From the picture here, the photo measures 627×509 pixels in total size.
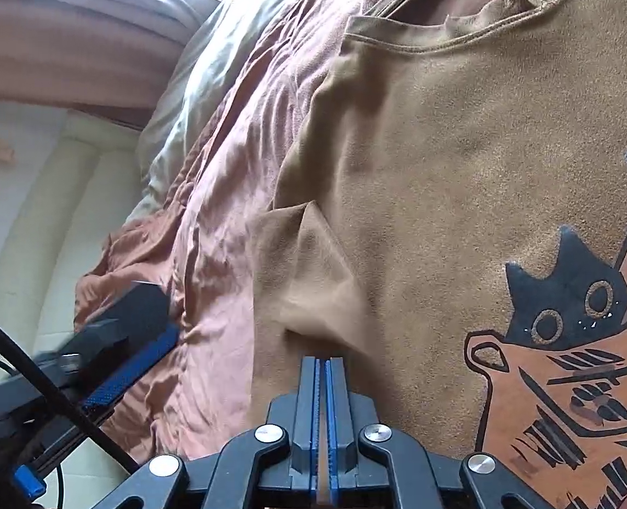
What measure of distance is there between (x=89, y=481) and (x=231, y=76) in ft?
3.261

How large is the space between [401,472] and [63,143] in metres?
1.610

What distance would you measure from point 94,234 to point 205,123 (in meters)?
0.699

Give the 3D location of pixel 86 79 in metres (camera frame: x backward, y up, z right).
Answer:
(-1.031, 0.713, -0.891)

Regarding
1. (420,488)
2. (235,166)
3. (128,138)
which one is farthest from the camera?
(128,138)

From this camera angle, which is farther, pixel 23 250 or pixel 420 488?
pixel 23 250

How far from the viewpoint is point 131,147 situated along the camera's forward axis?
128.7 centimetres

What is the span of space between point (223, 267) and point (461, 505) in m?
0.325

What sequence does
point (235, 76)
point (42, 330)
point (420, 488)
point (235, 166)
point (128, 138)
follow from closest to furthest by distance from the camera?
point (420, 488) → point (235, 166) → point (235, 76) → point (42, 330) → point (128, 138)

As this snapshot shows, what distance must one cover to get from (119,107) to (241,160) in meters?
1.239

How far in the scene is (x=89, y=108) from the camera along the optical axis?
3.815 feet

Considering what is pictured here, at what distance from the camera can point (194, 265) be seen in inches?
16.33

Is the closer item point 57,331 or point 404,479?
point 404,479

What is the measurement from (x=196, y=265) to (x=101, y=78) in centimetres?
118.1

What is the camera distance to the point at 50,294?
2.821 feet

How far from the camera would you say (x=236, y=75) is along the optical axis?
578 mm

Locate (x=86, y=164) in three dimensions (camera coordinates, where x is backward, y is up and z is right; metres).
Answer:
(-1.154, 0.378, -0.909)

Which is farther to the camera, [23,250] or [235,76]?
[23,250]

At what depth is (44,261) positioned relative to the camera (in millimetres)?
892

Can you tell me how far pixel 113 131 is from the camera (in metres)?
1.261

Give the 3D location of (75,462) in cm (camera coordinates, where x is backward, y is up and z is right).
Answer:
(-61.3, -51.5, -61.8)

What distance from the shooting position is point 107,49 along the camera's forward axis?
0.948 metres

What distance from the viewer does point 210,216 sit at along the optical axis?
1.274 feet
